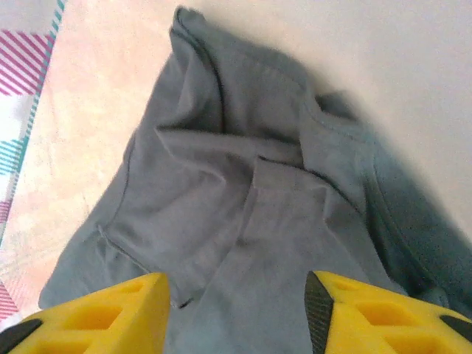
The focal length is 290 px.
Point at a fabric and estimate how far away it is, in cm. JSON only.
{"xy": [237, 195], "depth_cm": 19.7}
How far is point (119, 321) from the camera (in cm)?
6.4
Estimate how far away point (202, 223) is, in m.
0.218
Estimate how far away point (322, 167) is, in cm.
16.1
